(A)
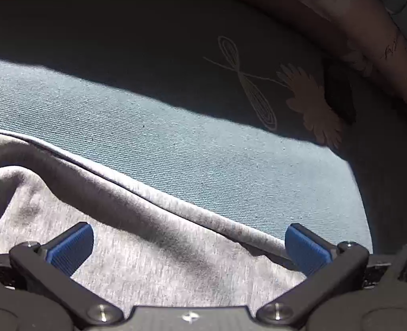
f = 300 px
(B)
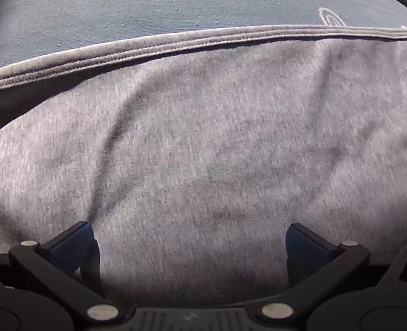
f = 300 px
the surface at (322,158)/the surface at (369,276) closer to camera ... the surface at (369,276)
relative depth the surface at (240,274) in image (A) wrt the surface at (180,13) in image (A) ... -0.092 m
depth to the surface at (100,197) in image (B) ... 0.152 m
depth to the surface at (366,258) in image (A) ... 0.084 m
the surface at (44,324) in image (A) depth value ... 0.051 m
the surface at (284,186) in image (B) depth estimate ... 0.168 m
